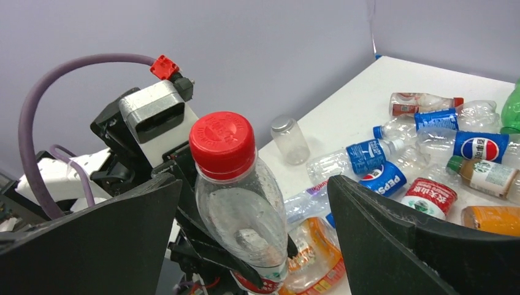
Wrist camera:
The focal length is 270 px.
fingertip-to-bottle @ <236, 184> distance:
1.8 centimetres.
